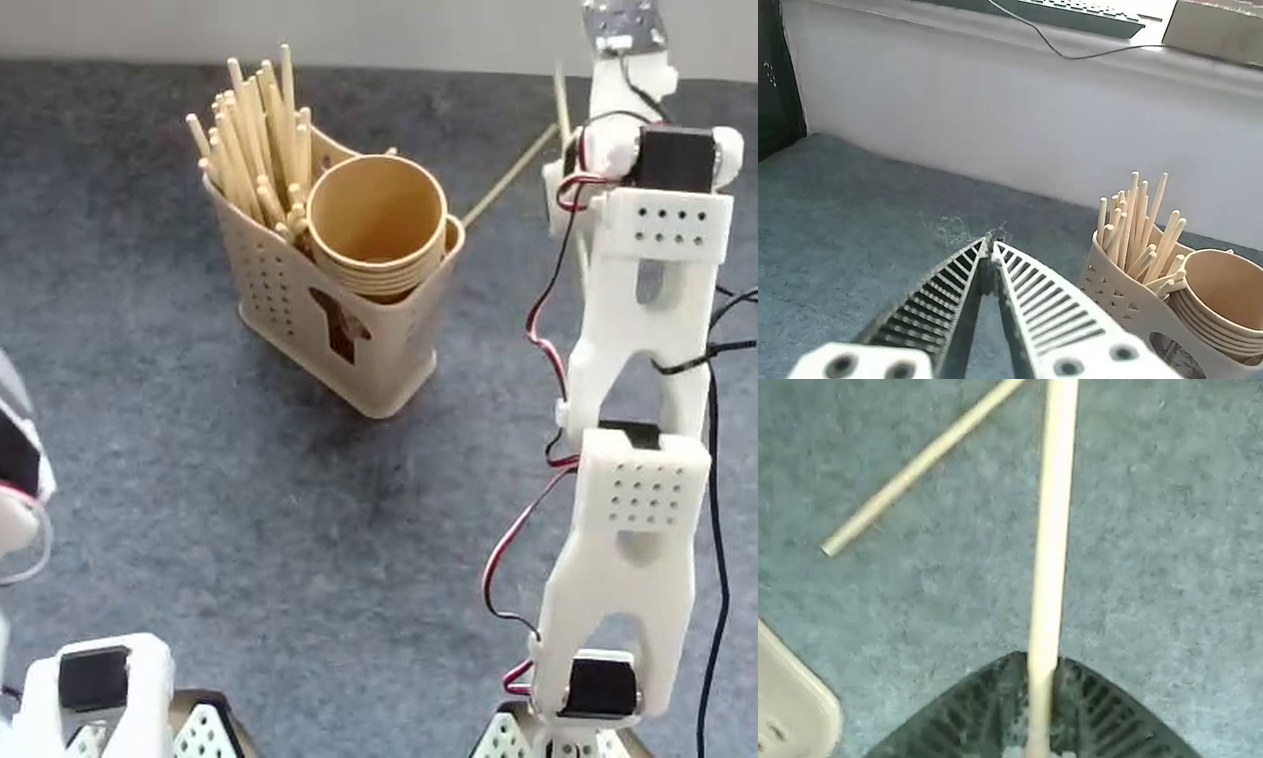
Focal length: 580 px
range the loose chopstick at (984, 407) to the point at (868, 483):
5.8 centimetres.
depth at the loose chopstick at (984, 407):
25.0 centimetres.
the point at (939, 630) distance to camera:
24.9 centimetres.
